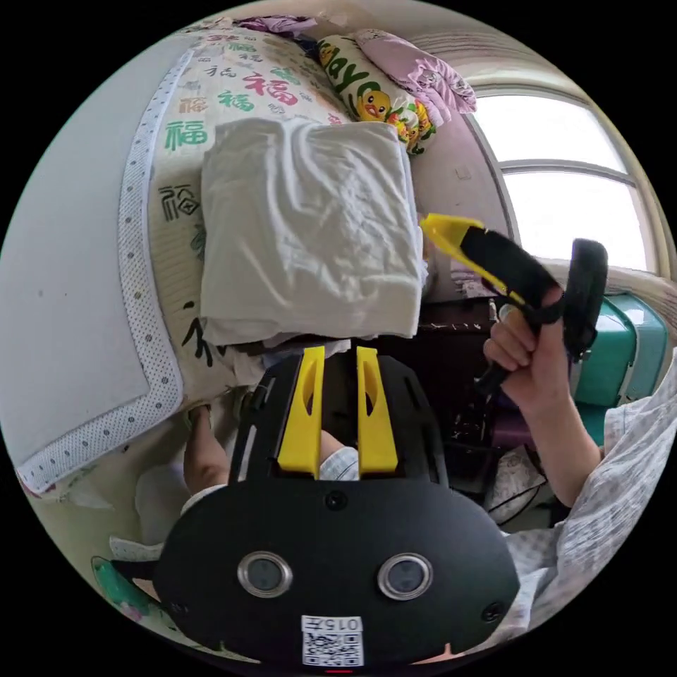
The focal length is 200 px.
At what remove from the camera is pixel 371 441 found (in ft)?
0.224

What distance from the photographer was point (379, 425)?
0.242ft

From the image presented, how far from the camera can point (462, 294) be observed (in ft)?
3.197

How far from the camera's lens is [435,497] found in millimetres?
45

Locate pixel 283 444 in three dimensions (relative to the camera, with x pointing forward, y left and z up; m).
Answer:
(0.066, 0.022, -0.037)

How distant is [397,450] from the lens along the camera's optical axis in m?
0.065

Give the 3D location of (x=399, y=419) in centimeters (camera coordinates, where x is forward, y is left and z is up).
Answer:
(7.6, -2.3, -3.0)

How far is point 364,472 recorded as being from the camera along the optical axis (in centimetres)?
6.0

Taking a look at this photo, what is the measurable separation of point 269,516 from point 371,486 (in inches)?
1.21

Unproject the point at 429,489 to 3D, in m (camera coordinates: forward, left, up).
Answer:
(0.047, -0.026, -0.044)

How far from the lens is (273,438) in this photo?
0.220 ft

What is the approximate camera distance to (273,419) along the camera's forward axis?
0.075 meters

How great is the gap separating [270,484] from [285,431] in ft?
0.078

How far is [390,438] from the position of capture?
69 millimetres
